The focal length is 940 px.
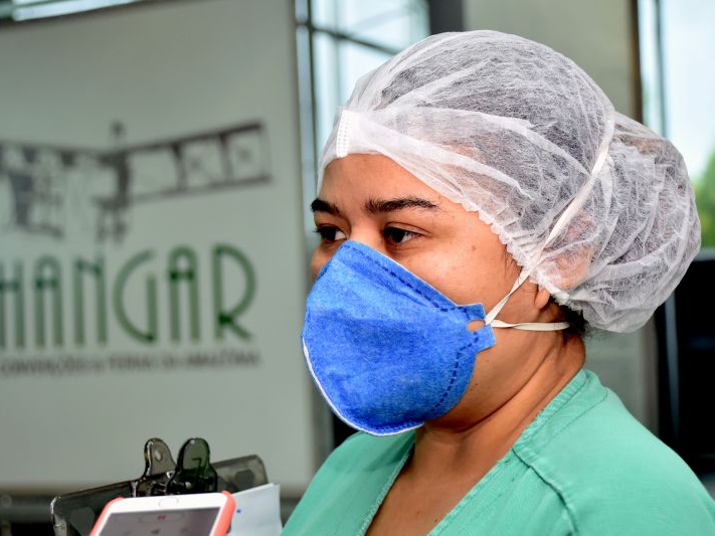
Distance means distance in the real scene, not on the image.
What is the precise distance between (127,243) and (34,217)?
0.43 meters

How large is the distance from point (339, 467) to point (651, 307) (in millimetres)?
533

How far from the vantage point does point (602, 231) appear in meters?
1.18

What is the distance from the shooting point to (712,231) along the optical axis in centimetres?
377

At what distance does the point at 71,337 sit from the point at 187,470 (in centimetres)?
251

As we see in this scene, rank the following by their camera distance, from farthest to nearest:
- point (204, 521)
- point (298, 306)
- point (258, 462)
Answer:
point (298, 306) > point (258, 462) > point (204, 521)

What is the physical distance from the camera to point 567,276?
117cm

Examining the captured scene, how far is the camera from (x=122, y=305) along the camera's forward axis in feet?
11.3

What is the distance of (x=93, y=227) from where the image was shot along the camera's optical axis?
11.4 feet

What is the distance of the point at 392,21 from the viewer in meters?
3.21

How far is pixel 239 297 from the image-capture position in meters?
3.27

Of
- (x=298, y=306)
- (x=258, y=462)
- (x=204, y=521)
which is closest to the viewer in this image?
(x=204, y=521)

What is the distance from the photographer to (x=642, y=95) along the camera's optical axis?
293cm

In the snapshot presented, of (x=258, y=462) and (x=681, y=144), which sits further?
(x=681, y=144)

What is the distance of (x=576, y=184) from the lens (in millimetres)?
1163

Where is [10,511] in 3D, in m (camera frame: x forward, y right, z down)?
(3.60, -1.33, 0.93)

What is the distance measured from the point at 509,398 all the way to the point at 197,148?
2.36 m

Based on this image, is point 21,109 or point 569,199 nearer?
point 569,199

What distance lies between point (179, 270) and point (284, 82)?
76 centimetres

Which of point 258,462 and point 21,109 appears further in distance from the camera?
point 21,109

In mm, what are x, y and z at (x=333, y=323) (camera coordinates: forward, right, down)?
(1161, -30, 68)

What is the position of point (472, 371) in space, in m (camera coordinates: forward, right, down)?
(1.12, 0.14, 0.12)

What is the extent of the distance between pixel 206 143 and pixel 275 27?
0.47 metres
